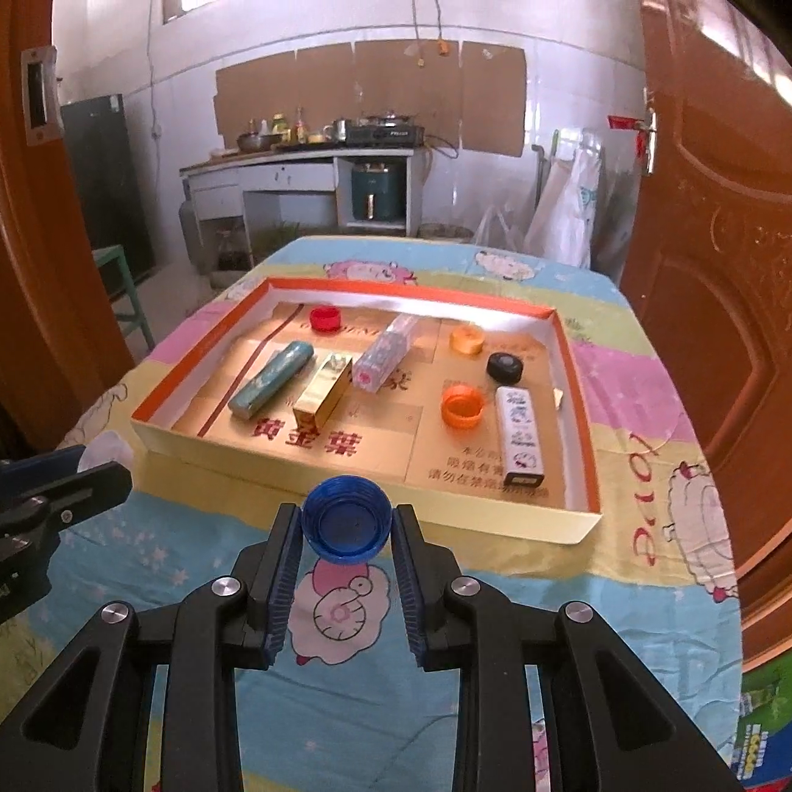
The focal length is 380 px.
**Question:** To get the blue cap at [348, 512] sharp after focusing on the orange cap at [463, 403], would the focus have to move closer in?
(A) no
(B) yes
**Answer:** B

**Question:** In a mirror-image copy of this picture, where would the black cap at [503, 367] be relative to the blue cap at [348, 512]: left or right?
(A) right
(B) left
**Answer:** B

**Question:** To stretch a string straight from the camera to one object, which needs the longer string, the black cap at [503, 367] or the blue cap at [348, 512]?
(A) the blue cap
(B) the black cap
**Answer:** B

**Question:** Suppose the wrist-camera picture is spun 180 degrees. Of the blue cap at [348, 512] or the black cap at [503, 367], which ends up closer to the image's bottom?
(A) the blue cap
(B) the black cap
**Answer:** B

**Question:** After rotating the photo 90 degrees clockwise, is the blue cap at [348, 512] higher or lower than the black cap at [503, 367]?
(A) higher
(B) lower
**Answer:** A

